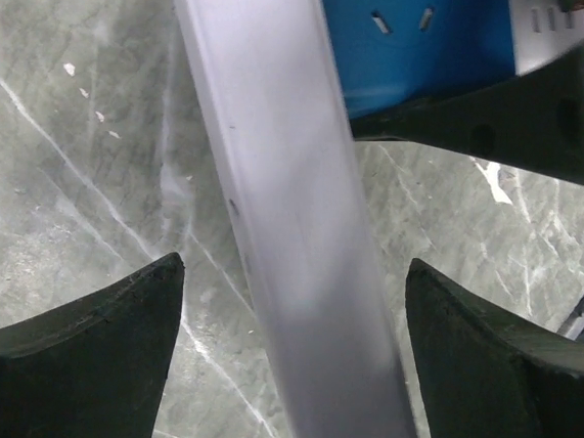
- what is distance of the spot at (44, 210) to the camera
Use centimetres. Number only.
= 18.6
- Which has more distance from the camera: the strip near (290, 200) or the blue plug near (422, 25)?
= blue plug
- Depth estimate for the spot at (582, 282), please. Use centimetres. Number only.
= 29.5
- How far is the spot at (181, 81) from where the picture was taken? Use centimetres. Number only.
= 19.1
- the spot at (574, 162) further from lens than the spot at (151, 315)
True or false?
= false
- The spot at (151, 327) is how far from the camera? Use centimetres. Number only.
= 12.1
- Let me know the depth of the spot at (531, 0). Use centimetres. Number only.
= 12.9
